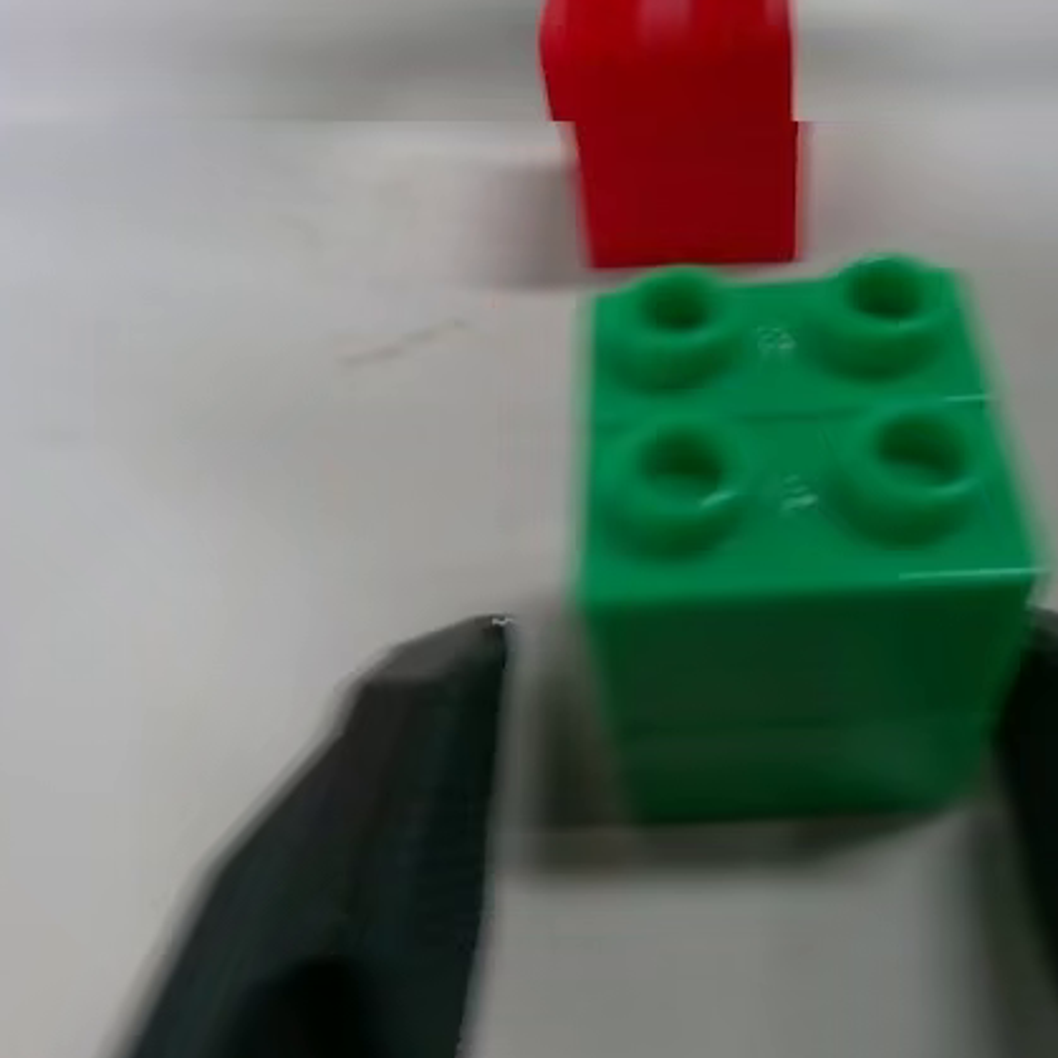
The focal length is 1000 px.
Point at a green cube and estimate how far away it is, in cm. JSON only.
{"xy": [811, 554], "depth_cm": 7.2}
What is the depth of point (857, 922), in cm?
8.9
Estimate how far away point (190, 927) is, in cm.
6.7
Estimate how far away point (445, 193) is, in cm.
15.8
